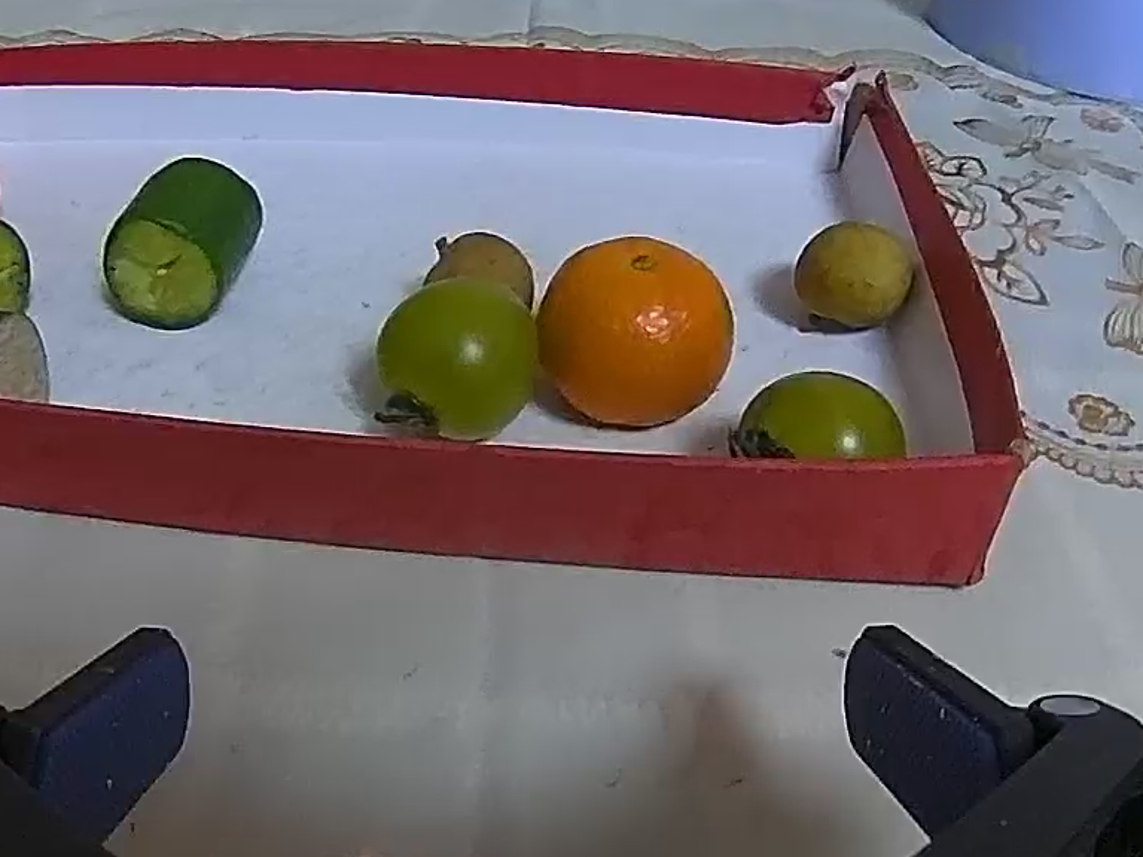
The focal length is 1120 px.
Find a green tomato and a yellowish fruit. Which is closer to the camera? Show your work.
Green tomato: pixel (457, 348), depth ≈ 22.5 cm
Yellowish fruit: pixel (855, 275), depth ≈ 26.5 cm
Depths: 22.5 < 26.5
Answer: green tomato
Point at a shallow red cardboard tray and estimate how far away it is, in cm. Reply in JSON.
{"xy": [359, 490], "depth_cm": 20.1}
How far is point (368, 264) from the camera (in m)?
0.298
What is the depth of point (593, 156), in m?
0.350
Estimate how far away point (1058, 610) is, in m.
0.206
